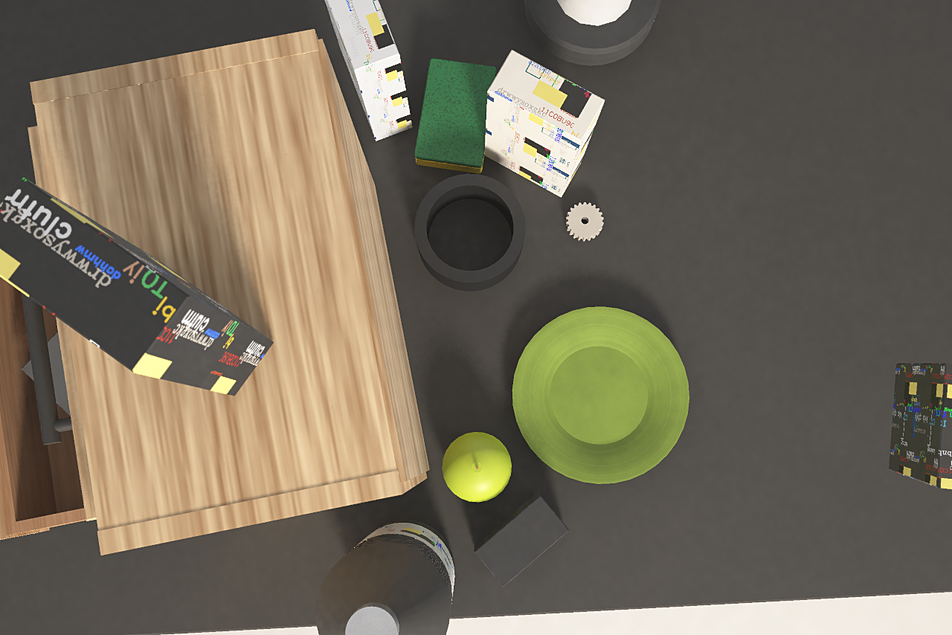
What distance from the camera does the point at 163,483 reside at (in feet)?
1.884

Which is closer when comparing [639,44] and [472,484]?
[472,484]

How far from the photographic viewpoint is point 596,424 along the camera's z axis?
2.991ft

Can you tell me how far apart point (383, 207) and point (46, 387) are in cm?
38.2

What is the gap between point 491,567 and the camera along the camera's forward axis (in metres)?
0.847

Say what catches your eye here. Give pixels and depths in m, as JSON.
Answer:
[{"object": "box", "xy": [122, 296], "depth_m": 0.409}]

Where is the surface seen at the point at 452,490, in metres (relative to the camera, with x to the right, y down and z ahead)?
(-0.020, 0.148, 0.872)

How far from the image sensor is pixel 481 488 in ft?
2.813

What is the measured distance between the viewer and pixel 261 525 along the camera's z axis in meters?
0.902

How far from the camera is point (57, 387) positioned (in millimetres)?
746

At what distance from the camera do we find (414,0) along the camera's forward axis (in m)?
0.966

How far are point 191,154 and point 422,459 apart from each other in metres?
0.330

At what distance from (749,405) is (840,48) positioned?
349 mm

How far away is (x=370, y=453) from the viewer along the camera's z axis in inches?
22.72

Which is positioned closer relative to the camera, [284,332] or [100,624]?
[284,332]

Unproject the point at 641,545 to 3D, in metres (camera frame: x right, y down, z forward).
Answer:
(0.146, 0.201, 0.902)

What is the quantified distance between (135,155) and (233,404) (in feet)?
0.520

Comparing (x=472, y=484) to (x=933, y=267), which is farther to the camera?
(x=933, y=267)
